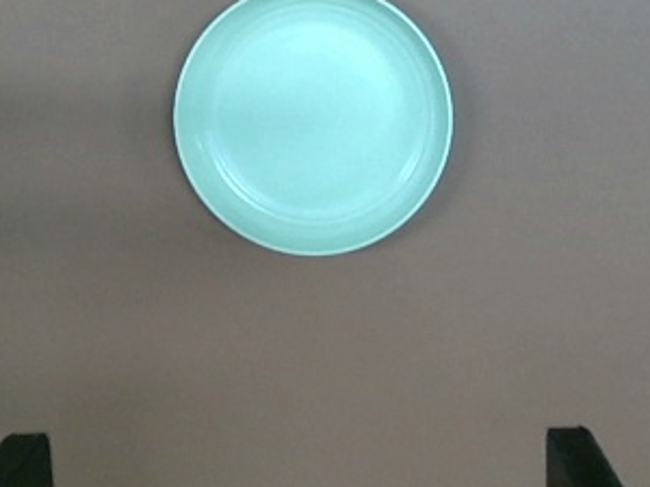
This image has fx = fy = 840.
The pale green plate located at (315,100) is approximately 19.8 centimeters in width.
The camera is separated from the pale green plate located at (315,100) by 60.5 centimeters.
